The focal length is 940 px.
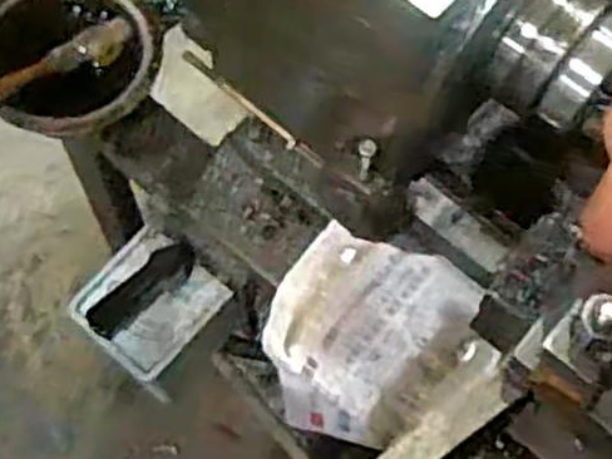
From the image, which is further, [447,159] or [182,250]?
[182,250]

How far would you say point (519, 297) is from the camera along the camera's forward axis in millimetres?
509

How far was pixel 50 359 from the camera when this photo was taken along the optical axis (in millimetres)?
1367

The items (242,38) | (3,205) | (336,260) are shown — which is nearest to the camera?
(242,38)

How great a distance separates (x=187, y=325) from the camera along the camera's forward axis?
718mm

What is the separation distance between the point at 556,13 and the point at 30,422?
110.7 cm

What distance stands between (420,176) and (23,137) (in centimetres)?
102.6

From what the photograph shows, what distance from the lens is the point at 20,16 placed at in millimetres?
801

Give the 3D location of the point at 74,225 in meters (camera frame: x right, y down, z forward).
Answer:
(-0.360, -0.007, 1.471)

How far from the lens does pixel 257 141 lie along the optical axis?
0.692 metres

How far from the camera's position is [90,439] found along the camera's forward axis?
134.0 centimetres

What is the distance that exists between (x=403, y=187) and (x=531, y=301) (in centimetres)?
10.2

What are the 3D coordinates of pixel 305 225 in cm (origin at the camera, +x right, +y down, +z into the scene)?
(0.0, -0.3, 68.2)

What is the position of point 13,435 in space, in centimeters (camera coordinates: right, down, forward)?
(-41.3, 29.0, 134.9)

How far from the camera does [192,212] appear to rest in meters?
0.698

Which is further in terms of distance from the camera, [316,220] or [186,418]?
[186,418]

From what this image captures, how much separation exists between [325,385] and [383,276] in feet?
0.312

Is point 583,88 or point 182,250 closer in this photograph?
point 583,88

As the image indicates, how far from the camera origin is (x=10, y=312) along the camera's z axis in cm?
139.7

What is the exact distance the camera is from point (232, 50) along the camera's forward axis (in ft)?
1.890

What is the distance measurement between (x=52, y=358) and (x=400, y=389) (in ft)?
2.778

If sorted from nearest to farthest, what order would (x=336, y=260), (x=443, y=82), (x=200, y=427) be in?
1. (x=443, y=82)
2. (x=336, y=260)
3. (x=200, y=427)

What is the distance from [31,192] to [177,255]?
830 mm
